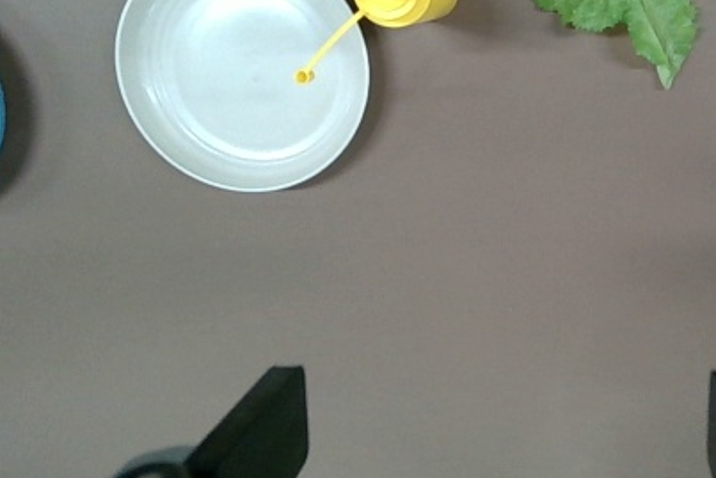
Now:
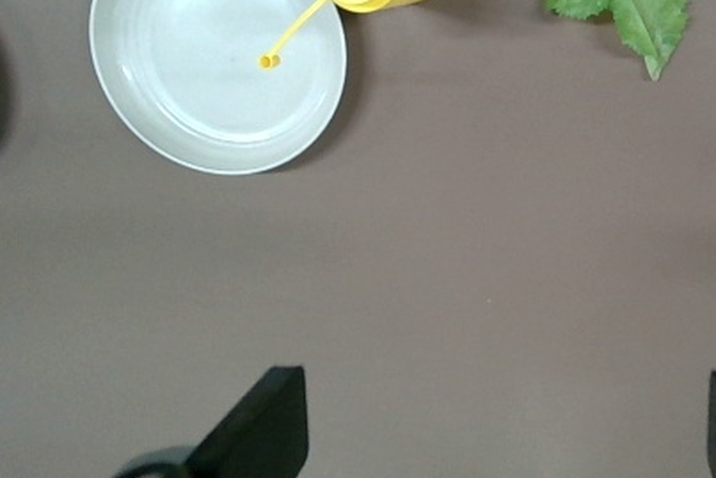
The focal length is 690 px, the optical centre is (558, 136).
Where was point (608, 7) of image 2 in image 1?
[623, 20]
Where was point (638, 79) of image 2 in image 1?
[651, 88]
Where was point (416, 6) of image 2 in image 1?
[435, 22]
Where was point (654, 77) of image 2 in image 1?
[667, 86]
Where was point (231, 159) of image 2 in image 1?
[255, 176]
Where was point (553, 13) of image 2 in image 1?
[569, 26]
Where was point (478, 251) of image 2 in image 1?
[499, 261]
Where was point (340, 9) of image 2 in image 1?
[366, 27]
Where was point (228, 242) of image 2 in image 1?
[250, 260]
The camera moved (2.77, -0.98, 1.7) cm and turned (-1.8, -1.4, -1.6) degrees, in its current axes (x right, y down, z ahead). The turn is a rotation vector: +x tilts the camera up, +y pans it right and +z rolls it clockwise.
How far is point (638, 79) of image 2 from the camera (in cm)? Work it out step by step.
In image 1: (651, 88)
Lens distortion: small
With the camera's turn undone = (651, 88) rotated by (1.8, 1.4, 1.6) degrees = (670, 69)
Parallax in x = 670 - 638 = 32 px
Pixels from centre = 670 - 558 = 112 px
Depth = (focal length × move right - pixels from centre × move ahead) / parallax = (690 × 2.77 - 112 × 1.7) / 32 = (1911.3 - 190.4) / 32 = 1720.9 / 32 = 53.8 cm
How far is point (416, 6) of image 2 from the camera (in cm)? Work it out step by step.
In image 1: (435, 22)
Lens distortion: small
With the camera's turn undone = (435, 22) rotated by (1.8, 1.4, 1.6) degrees = (455, -3)
Parallax in x = 455 - 416 = 39 px
Pixels from centre = 455 - 558 = -103 px
Depth = (focal length × move right - pixels from centre × move ahead) / parallax = (690 × 2.77 - (-103) × 1.7) / 39 = (1911.3 - (-175.1)) / 39 = 2086.4 / 39 = 53.5 cm
